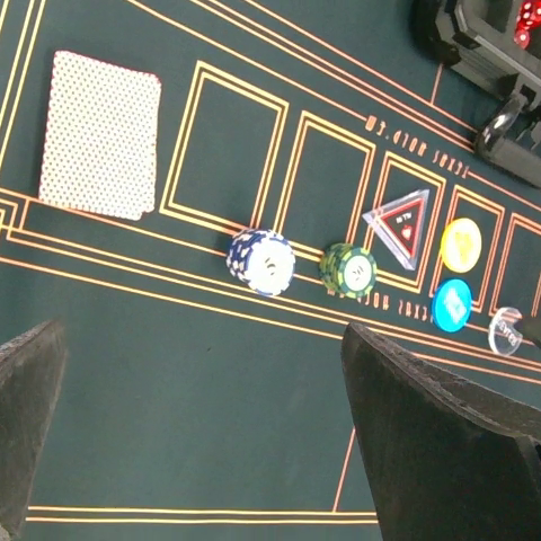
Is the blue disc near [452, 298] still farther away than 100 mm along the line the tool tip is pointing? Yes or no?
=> Yes
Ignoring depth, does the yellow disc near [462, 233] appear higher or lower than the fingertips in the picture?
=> The yellow disc near [462, 233] is higher in the picture.
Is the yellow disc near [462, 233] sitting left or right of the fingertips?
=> Looks like right.
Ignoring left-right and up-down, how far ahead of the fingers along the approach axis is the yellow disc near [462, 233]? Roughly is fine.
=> Approx. 238 mm.
